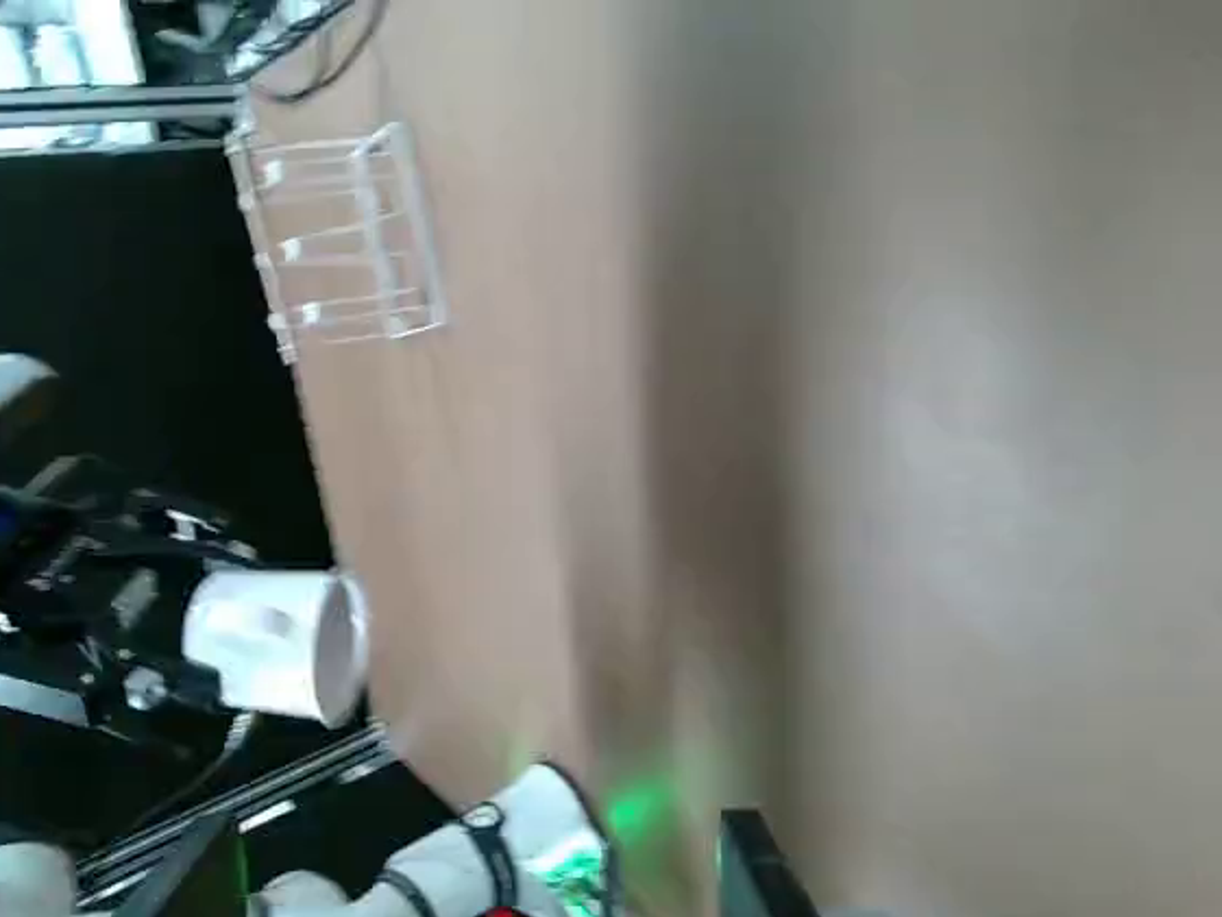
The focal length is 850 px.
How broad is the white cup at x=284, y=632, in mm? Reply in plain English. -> A grasp on the white cup at x=284, y=632 requires a jaw opening of about 80 millimeters.
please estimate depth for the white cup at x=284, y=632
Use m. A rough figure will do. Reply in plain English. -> The white cup at x=284, y=632 lies at roughly 0.36 meters from the camera.
